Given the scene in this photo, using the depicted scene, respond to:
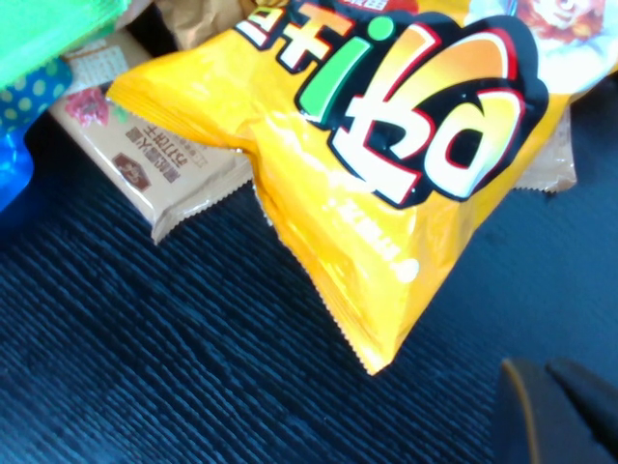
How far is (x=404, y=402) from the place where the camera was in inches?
10.76

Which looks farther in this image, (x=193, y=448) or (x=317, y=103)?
(x=193, y=448)

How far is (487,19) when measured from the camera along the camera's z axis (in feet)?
0.70

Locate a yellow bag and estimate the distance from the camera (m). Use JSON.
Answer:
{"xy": [386, 145], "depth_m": 0.220}

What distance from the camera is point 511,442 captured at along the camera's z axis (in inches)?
4.18

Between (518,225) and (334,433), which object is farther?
(518,225)

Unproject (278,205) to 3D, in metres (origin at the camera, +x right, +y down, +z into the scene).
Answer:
(-0.012, -0.017, 0.245)

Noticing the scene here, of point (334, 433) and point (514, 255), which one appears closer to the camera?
point (334, 433)

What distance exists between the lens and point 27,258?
27.1cm

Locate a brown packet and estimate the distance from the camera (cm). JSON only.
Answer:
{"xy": [146, 156], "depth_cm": 26.9}

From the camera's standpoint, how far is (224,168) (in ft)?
0.91

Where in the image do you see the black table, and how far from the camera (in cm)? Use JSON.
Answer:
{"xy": [194, 367], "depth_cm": 26.8}

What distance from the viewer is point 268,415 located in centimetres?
26.7

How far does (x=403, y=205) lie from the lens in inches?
8.83

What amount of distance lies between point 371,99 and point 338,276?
2.88 inches

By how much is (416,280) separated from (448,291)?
55mm

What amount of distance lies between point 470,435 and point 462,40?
173 mm

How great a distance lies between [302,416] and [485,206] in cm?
12.3

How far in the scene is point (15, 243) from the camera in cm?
27.2

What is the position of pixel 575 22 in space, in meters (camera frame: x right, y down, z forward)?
(0.100, -0.083, 0.219)
